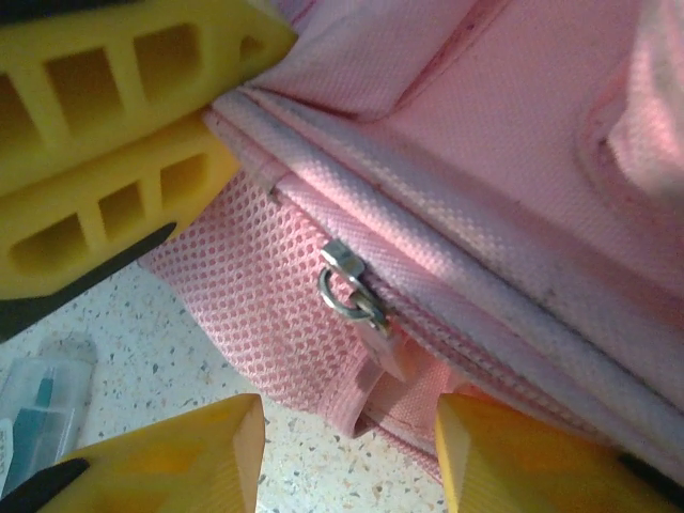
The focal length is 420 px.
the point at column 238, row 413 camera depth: 0.08 m.
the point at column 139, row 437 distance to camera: 0.07 m.
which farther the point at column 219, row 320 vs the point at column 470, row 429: The point at column 219, row 320.
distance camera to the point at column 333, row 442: 0.16 m.
